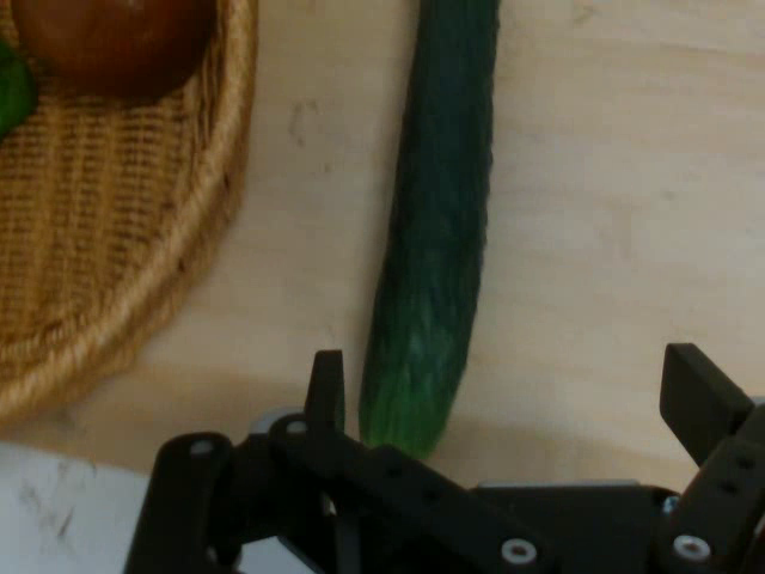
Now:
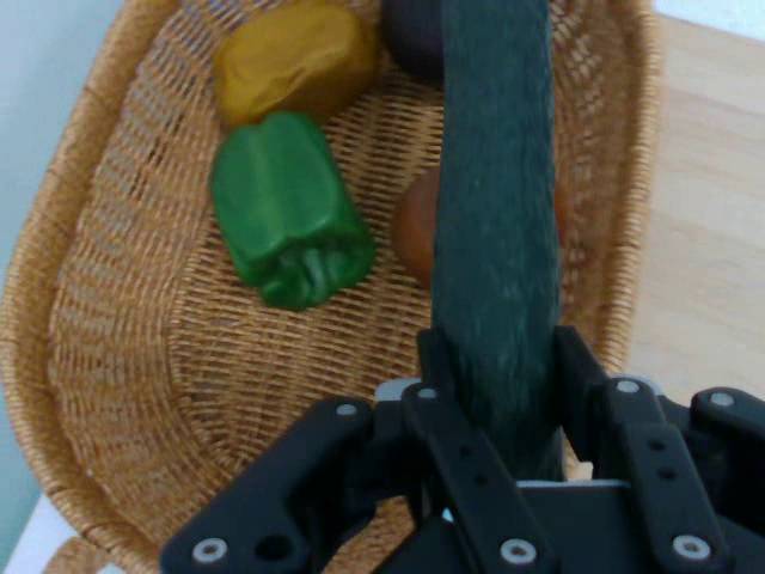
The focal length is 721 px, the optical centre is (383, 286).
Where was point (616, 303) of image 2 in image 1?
[229, 27]
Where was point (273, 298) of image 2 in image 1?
out of view
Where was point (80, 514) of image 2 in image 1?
out of view
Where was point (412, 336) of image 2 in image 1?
[97, 158]
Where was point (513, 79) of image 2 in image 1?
out of view
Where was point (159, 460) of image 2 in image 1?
out of view
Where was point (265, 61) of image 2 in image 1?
out of view
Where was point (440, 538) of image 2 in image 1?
on the gripper
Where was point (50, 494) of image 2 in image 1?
out of view
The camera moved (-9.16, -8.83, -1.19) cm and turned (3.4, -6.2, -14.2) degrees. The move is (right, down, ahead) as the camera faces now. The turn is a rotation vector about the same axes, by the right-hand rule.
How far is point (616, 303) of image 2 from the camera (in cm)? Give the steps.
Match in image 1: (229, 27)
Lens distortion: small
Corrected for the turn = (229, 27) rotated by (-3.4, 6.2, 14.2) degrees = (371, 58)
Shift in x = 371 − 616 = -245 px
Pixels from centre = 371 − 383 = -12 px
Depth = (focal length × move right − pixels from centre × move ahead) / shift = (721 × (-9.16) − (-12) × (-1.19)) / (-245) = (-6604.36 − 14.28) / (-245) = -6618.64 / (-245) = 27.0 cm
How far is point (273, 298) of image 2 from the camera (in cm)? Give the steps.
Match in image 1: out of view, so can't triangulate
Depth by eye ≈ 35.0 cm
